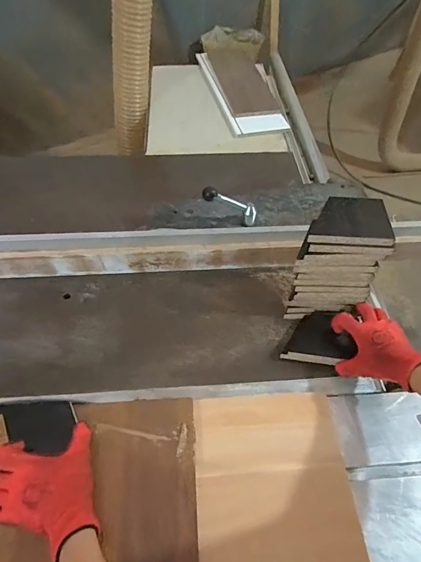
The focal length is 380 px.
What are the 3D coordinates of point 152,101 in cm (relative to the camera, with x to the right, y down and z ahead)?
(-19.2, -60.0, 128.7)

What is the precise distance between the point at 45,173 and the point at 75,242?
1.223 ft

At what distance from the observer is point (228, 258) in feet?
2.56

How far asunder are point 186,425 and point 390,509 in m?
0.32

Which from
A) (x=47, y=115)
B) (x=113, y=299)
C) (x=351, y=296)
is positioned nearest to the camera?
(x=351, y=296)

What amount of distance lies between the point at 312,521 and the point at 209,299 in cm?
41.0

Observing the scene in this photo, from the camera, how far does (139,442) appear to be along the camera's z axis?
22.37 inches

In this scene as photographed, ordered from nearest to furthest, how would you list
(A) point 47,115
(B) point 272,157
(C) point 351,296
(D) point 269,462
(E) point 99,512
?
1. (E) point 99,512
2. (D) point 269,462
3. (C) point 351,296
4. (B) point 272,157
5. (A) point 47,115

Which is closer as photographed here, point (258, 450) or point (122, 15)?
point (258, 450)

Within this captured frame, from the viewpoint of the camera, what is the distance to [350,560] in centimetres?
49.4

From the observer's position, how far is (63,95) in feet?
7.71

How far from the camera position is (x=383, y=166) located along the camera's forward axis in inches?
87.49

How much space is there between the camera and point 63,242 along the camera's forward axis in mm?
759

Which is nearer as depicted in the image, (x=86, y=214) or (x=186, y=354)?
(x=186, y=354)

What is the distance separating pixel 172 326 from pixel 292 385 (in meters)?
0.25

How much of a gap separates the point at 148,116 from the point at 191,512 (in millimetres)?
1090

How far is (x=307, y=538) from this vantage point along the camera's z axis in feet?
1.68

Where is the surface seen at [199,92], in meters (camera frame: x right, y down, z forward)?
(-0.036, -0.634, 1.298)

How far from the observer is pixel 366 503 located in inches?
21.55

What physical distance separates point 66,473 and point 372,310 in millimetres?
540

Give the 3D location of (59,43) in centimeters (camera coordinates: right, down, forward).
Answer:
(-84.0, -131.9, 215.9)

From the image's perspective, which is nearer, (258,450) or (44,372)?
(258,450)

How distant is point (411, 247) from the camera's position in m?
0.77
